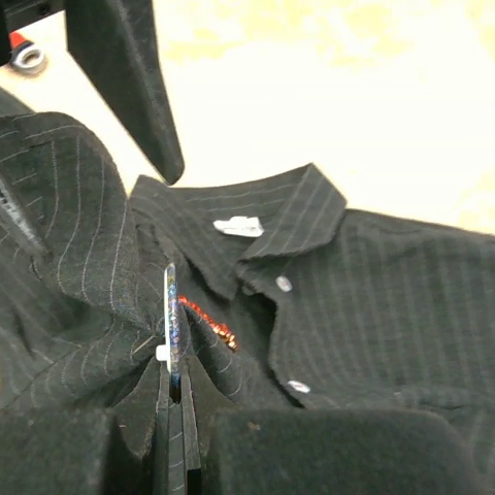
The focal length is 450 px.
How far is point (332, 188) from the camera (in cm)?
32.8
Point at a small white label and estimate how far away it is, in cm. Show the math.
Location: (243, 226)
Opposite edges: (215, 227), (262, 227)
Apparent size = 262 - 215 = 47 px
True size ~ 3.6 cm
Depth = focal length * true size / apparent size = 450 * 3.6 / 47 = 34.5 cm
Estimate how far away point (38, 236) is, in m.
0.146
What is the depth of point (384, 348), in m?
0.287
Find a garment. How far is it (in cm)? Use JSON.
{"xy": [386, 311], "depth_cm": 29.7}
